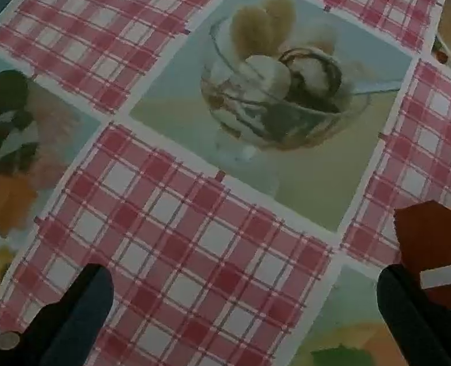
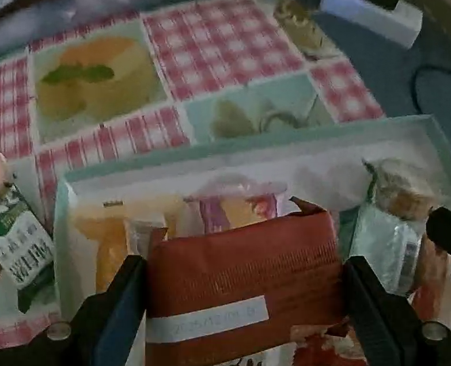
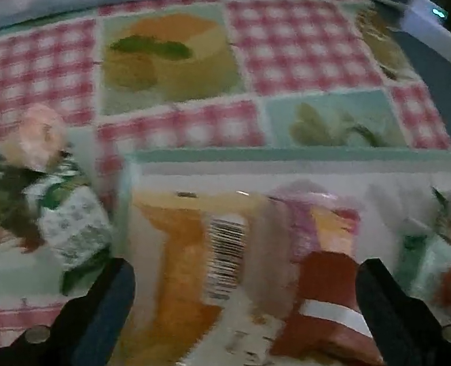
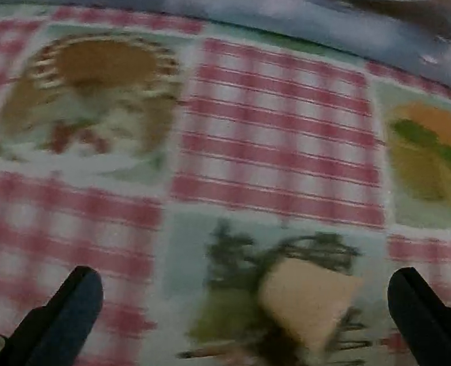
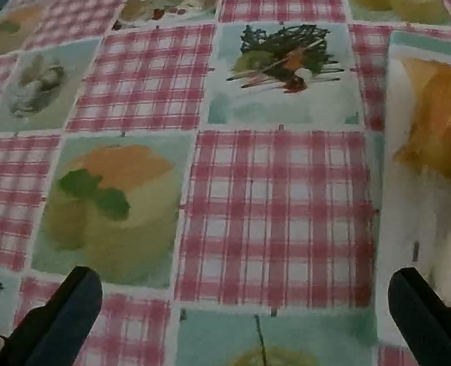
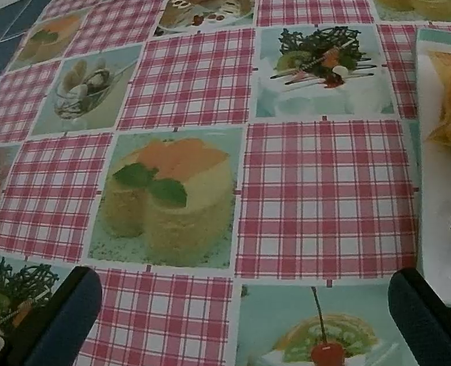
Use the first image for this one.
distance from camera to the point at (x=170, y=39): 179 millimetres
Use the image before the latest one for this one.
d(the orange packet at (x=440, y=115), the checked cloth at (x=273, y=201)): 120 millimetres
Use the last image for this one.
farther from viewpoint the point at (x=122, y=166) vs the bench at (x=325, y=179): The point at (x=122, y=166)
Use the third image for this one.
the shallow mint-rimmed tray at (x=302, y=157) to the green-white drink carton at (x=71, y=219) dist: 150 millimetres
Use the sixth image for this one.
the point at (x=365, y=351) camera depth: 181 millimetres
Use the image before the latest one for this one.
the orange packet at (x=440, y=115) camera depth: 184 millimetres
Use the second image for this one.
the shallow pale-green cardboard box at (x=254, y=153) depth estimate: 248 millimetres
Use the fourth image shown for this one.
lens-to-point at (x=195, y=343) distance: 150 millimetres
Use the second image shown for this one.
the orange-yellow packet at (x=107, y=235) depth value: 185 millimetres
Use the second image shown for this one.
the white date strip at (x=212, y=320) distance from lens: 103 millimetres
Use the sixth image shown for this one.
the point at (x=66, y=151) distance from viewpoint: 316 millimetres
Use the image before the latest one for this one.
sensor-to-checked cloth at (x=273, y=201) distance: 226 millimetres
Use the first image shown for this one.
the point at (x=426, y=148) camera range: 162 millimetres
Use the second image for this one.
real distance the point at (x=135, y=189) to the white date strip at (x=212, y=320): 151 millimetres
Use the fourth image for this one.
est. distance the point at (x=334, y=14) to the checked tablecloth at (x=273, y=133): 105 millimetres
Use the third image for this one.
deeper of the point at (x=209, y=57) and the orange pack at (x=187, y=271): The point at (x=209, y=57)
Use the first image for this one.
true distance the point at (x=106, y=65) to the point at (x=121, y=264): 104 millimetres
